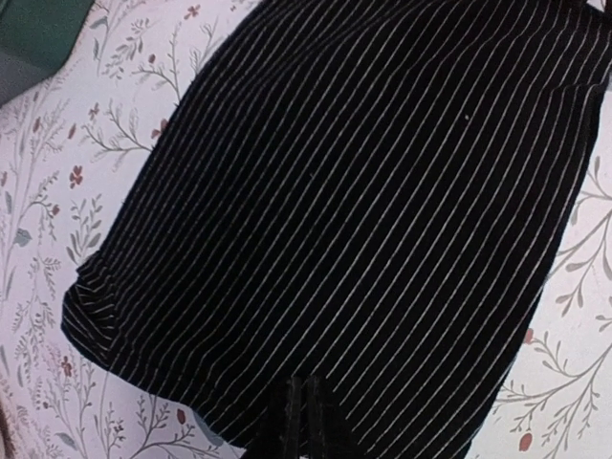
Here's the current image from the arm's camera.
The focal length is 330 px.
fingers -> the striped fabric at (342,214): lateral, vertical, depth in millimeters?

14 mm right, 41 mm up, 43 mm forward

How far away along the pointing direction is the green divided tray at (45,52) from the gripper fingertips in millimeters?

163 mm

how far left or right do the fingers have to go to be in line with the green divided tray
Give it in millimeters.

212 mm left

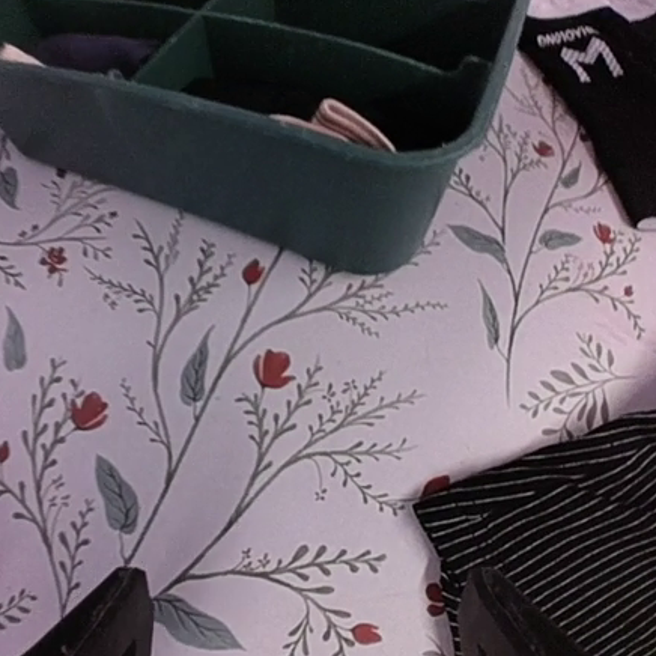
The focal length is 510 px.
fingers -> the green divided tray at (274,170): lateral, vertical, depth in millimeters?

10 mm left, 69 mm up, 92 mm forward

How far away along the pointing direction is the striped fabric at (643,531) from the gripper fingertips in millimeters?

45 mm

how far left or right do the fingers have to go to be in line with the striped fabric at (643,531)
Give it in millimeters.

125 mm right

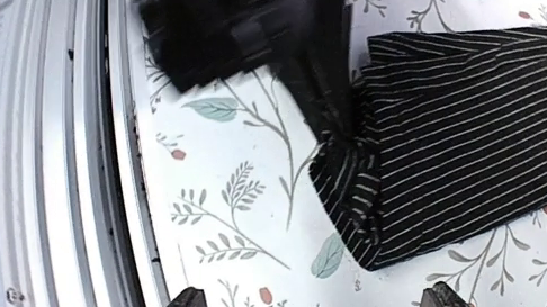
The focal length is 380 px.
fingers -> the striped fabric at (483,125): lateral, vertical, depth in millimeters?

87 mm right, 2 mm up, 97 mm forward

